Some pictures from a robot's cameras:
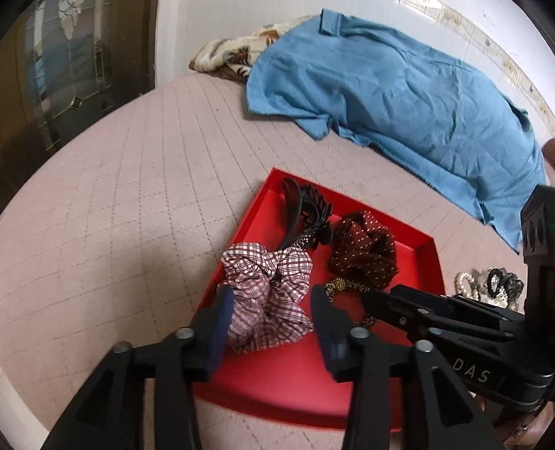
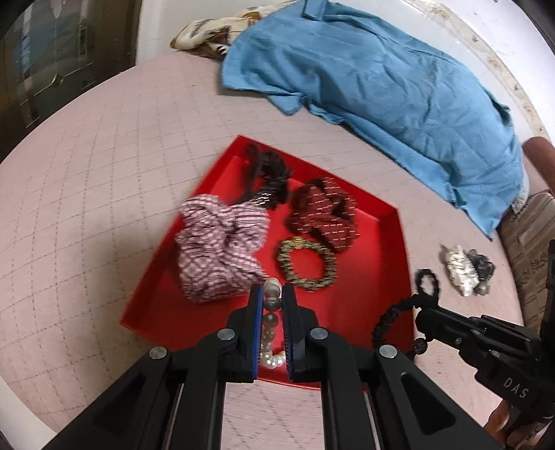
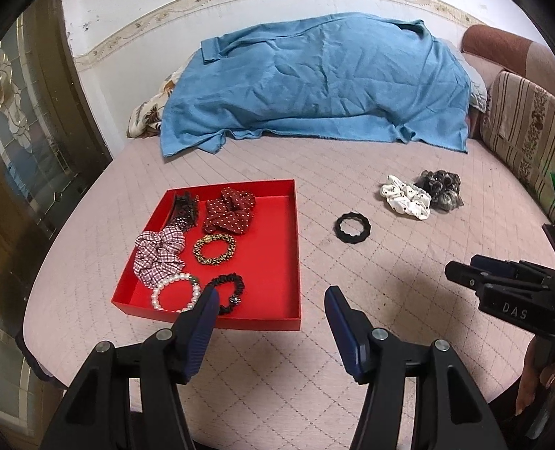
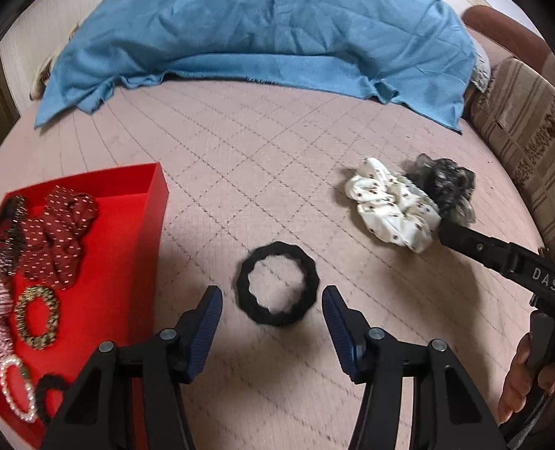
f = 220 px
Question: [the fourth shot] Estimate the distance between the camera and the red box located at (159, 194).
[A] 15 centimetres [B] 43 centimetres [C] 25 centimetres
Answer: [A] 15 centimetres

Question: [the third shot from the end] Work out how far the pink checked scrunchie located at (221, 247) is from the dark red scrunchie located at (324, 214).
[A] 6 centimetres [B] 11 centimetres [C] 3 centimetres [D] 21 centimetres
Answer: [B] 11 centimetres

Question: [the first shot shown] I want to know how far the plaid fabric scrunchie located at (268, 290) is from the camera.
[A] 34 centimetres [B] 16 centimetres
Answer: [B] 16 centimetres

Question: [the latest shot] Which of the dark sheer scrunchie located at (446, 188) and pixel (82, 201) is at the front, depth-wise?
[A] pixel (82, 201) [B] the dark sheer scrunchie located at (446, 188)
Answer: [A] pixel (82, 201)

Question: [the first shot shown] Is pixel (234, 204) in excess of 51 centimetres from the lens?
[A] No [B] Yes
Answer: [A] No

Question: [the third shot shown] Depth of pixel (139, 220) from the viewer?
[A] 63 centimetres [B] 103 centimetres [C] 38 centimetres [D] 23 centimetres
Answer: [C] 38 centimetres

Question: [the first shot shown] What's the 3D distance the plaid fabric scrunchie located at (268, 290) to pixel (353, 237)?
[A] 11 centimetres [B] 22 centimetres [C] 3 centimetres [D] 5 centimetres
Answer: [A] 11 centimetres

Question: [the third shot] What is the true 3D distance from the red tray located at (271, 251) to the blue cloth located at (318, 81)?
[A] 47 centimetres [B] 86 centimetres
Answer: [A] 47 centimetres

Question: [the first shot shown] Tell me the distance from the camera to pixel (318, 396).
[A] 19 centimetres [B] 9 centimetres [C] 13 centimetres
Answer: [C] 13 centimetres

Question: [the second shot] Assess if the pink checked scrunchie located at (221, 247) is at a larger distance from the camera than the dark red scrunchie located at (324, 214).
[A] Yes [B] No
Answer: [B] No

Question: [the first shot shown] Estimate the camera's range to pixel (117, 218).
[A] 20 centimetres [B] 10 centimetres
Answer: [A] 20 centimetres

